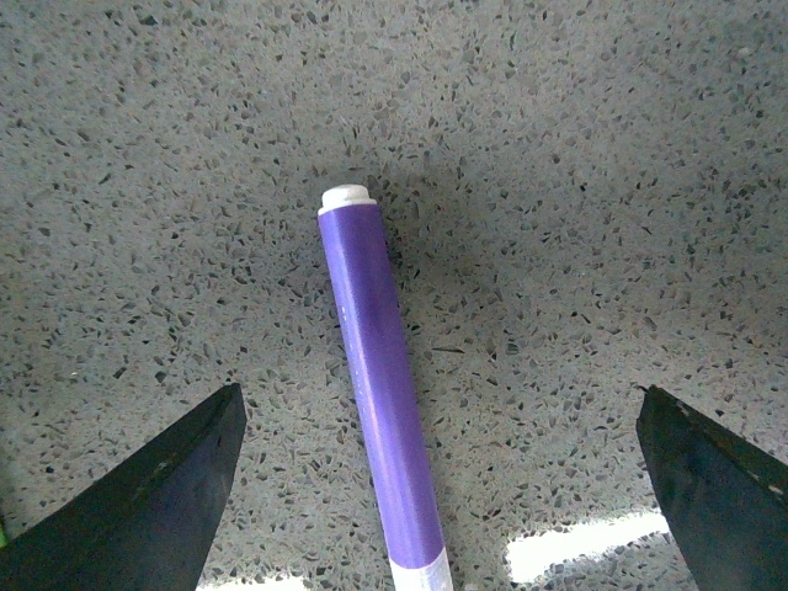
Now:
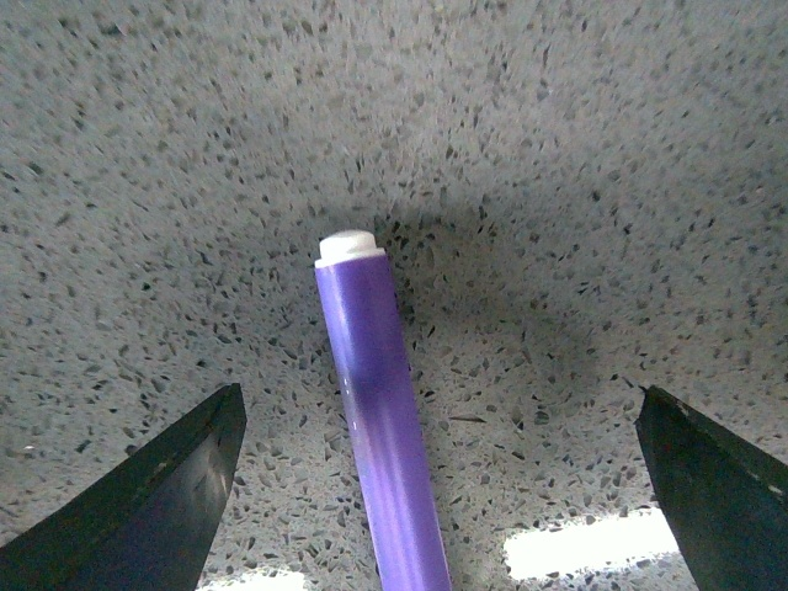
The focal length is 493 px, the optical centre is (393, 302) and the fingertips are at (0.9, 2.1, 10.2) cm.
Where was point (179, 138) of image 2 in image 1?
[203, 110]
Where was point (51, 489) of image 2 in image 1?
[92, 409]
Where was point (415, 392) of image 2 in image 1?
[403, 326]
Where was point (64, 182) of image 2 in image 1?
[107, 147]
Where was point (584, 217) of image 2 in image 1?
[546, 176]
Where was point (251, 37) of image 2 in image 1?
[265, 25]
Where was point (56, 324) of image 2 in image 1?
[98, 267]
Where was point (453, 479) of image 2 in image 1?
[436, 402]
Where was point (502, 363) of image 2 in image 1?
[478, 301]
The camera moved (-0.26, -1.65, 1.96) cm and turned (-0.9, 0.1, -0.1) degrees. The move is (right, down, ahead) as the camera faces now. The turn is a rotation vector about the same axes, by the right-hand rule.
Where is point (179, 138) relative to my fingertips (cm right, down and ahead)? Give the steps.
Match in image 1: (203, 110)
Lens distortion: small
Without the rotation = (203, 110) rotated by (0.9, -0.1, 0.1) degrees = (201, 101)
Parallax in y = 101 - 138 = -37 px
Pixels from centre = 101 - 302 = -201 px
Depth = (focal length * move down - pixels from centre * move ahead) / parallax = (493 * (-1.65) - (-201) * 1.96) / (-37) = (-813.45 - (-393.96)) / (-37) = -419.49 / (-37) = 11.3 cm
Right of the camera = (x - centre x) * depth / focal length = (179 - 393) * 11.3 / 493 = -4.9 cm
Down from the camera = (y - centre y) * depth / focal length = (138 - 302) * 11.3 / 493 = -3.8 cm
From the fingertips = (right, down, depth) - fingertips = (-4.9, -3.8, 11.3) - (0.9, 2.1, 10.2) = (-5.8, -5.9, 1.1) cm
Between the fingers? no
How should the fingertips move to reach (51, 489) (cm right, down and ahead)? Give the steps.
Match in image 1: (92, 409)
Lens distortion: small
Without the rotation = (92, 409) rotated by (0.9, -0.1, 0.1) degrees = (92, 401)
Parallax in y = 401 - 489 = -88 px
Pixels from centre = 401 - 302 = 99 px
Depth = (focal length * move down - pixels from centre * move ahead) / parallax = (493 * (-1.65) - 99 * 1.96) / (-88) = (-813.45 - 194.04) / (-88) = -1007.49 / (-88) = 11.4 cm
Right of the camera = (x - centre x) * depth / focal length = (51 - 393) * 11.4 / 493 = -7.9 cm
Down from the camera = (y - centre y) * depth / focal length = (489 - 302) * 11.4 / 493 = 4.3 cm
From the fingertips = (right, down, depth) - fingertips = (-7.9, 4.3, 11.4) - (0.9, 2.1, 10.2) = (-8.8, 2.2, 1.2) cm
Between the fingers? no
